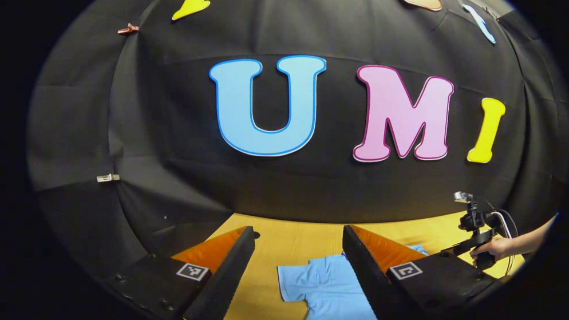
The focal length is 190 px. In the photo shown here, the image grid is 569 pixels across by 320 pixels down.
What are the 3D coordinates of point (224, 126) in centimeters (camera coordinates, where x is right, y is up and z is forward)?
(-17.6, 10.9, 50.7)

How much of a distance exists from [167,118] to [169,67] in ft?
0.687

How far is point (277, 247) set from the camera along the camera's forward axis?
51.5 cm

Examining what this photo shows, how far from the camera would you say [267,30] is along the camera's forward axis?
0.394 m

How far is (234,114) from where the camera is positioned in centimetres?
48.8

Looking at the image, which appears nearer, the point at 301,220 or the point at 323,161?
the point at 323,161

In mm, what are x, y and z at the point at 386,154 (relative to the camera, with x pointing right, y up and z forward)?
(287, 14, 458)

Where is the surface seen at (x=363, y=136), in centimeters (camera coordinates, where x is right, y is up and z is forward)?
(21.2, 7.0, 45.6)

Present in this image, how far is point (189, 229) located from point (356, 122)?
0.751 meters

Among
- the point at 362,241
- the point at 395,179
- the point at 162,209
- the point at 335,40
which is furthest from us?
the point at 162,209

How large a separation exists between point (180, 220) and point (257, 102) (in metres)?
0.594

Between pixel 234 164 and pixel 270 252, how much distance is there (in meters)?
0.329

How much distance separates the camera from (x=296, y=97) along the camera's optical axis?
17.58 inches

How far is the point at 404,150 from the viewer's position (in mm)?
442

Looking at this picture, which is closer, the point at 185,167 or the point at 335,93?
the point at 335,93

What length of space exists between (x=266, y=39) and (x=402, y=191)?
2.216 feet

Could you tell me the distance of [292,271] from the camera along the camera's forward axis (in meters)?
0.408

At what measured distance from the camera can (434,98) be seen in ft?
1.221

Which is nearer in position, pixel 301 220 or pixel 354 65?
pixel 354 65

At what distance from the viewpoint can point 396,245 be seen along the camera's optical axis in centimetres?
9.5

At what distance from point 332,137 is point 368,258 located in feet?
1.368

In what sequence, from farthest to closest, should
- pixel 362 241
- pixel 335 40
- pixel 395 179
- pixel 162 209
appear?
pixel 162 209, pixel 395 179, pixel 335 40, pixel 362 241

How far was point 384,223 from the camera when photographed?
0.579 meters
